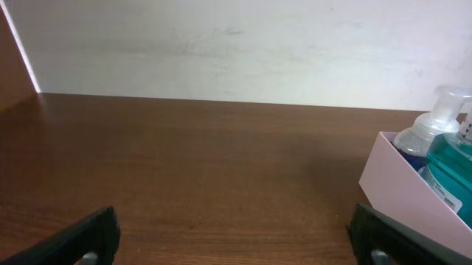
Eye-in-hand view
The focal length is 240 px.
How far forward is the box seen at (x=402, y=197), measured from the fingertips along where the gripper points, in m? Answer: 0.139 m.
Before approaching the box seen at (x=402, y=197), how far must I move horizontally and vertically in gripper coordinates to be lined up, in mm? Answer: 188 mm to the right, then 112 mm down.
